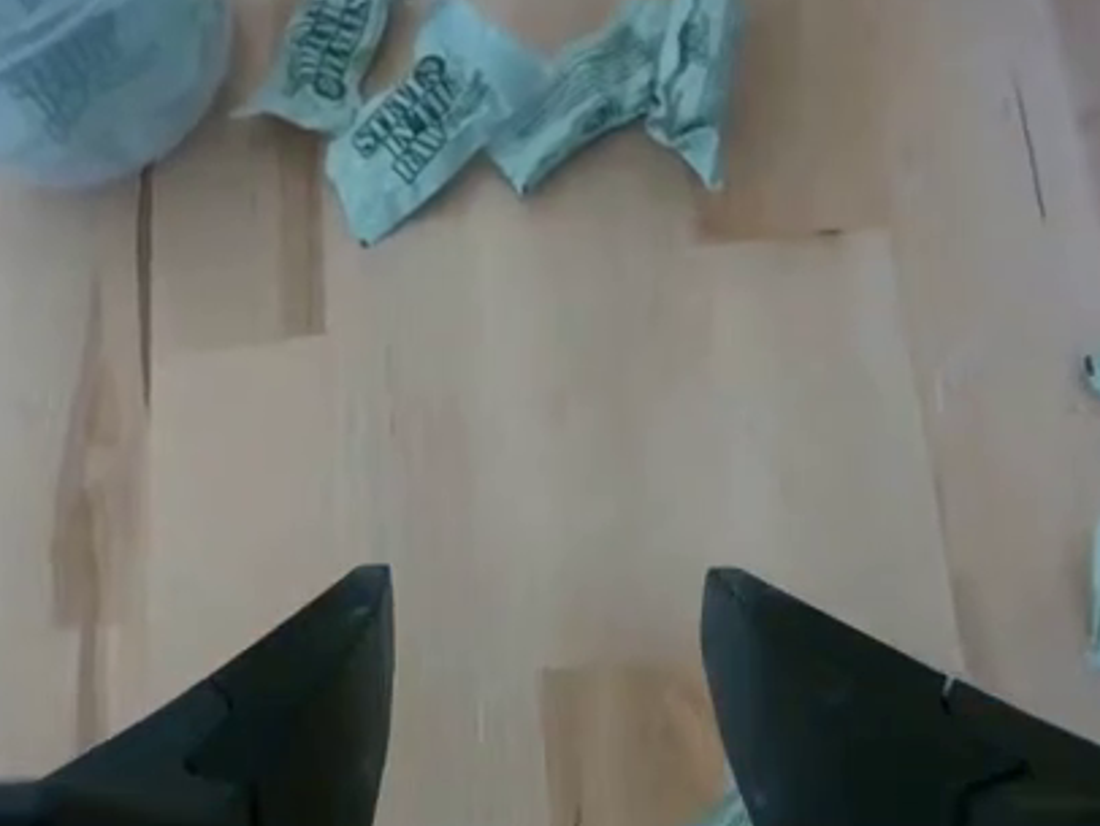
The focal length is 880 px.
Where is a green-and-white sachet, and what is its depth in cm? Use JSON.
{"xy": [600, 90], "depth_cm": 20.6}
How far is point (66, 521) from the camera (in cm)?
20.5
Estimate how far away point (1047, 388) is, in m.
0.19
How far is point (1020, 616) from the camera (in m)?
0.18
